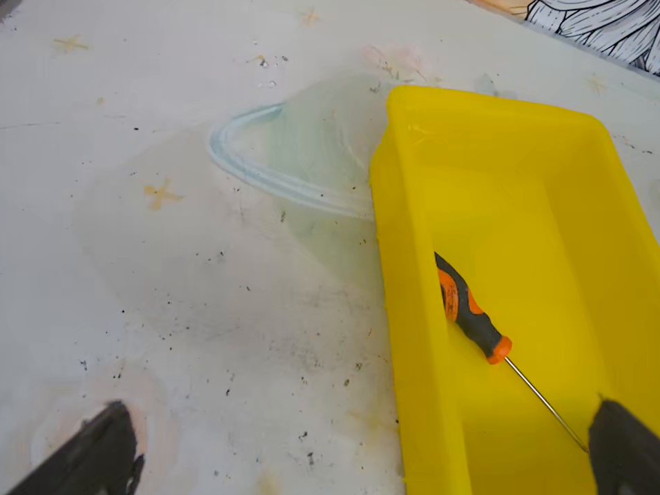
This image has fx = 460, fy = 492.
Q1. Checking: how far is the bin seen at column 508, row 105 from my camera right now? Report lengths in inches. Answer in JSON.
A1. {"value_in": 12.8}

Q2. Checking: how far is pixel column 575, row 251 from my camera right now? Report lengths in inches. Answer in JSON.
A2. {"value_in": 13.9}

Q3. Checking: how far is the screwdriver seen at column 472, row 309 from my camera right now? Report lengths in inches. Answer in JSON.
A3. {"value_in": 12.0}

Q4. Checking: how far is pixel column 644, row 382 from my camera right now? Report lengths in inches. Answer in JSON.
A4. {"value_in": 11.7}

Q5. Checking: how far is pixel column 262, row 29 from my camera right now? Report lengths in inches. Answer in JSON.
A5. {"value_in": 15.6}

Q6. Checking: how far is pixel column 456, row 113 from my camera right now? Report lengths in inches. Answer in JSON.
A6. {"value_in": 12.4}

